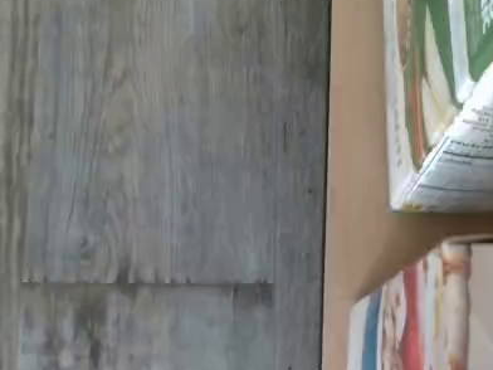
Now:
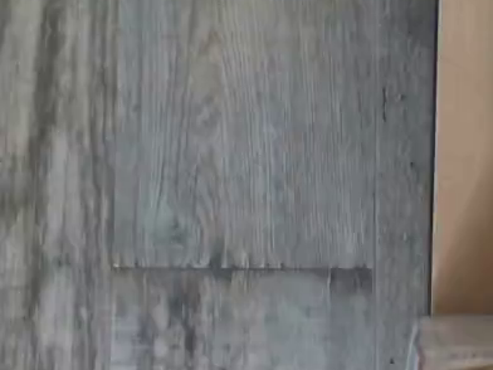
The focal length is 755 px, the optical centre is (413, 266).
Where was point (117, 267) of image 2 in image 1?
[26, 282]
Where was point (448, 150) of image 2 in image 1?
[339, 167]
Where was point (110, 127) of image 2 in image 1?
[24, 153]
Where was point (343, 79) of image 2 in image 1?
[248, 115]
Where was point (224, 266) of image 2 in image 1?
[131, 281]
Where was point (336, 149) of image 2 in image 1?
[240, 176]
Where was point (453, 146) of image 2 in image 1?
[343, 164]
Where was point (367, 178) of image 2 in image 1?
[269, 202]
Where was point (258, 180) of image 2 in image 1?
[166, 203]
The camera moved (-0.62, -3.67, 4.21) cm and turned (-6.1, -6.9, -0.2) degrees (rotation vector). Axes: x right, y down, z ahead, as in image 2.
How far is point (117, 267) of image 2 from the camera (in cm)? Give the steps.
In image 1: (26, 282)
Lens distortion: small
Corrected for the turn = (26, 282) rotated by (6.1, 6.9, 0.2) degrees = (134, 201)
Shift in y = 201 - 267 = -66 px
Pixels from centre = 201 - 266 = -65 px
Depth = (focal length × move down - pixels from centre × move ahead) / shift = (755 × (-3.67) - (-65) × 4.21) / (-66) = (-2770.85 - (-273.65)) / (-66) = -2497.2 / (-66) = 37.8 cm
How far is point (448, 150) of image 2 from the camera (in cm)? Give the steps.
In image 1: (339, 167)
Lens distortion: small
Corrected for the turn = (339, 167) rotated by (6.1, 6.9, 0.2) degrees = (430, 84)
Shift in y = 84 - 150 = -66 px
Pixels from centre = 84 - 266 = -182 px
Depth = (focal length × move down - pixels from centre × move ahead) / shift = (755 × (-3.67) - (-182) × 4.21) / (-66) = (-2770.85 - (-766.22)) / (-66) = -2004.63 / (-66) = 30.4 cm
